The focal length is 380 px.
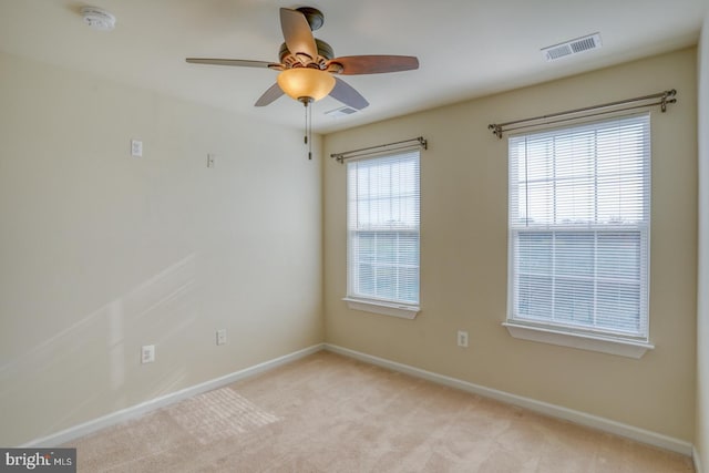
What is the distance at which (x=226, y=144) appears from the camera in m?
3.49

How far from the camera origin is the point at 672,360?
237 cm

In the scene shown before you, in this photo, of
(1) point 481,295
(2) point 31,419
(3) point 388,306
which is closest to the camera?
(2) point 31,419

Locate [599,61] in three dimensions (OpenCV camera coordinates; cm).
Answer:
(161, -115, 249)

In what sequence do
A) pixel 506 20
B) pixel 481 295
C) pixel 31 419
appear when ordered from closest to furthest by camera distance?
1. pixel 506 20
2. pixel 31 419
3. pixel 481 295

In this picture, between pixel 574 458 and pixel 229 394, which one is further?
pixel 229 394

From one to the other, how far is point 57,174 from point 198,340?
1.64m

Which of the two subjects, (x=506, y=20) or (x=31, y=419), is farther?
(x=31, y=419)

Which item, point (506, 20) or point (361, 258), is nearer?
point (506, 20)

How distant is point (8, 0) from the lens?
1800mm

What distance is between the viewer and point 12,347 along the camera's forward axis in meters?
2.35

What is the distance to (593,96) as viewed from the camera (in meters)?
2.63

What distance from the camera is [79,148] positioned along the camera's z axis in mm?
2619

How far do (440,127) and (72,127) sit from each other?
2.82m

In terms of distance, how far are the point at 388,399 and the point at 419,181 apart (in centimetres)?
194

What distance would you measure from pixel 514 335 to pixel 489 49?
6.79 ft

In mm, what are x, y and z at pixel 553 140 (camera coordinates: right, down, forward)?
(1472, -714, 2818)

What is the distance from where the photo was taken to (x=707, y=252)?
190cm

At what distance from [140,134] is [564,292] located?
3399 mm

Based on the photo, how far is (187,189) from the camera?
3.21 m

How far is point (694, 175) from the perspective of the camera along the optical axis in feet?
7.49

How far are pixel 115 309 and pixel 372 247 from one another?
2330mm

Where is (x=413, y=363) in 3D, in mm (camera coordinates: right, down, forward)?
(564, 1213, 3625)
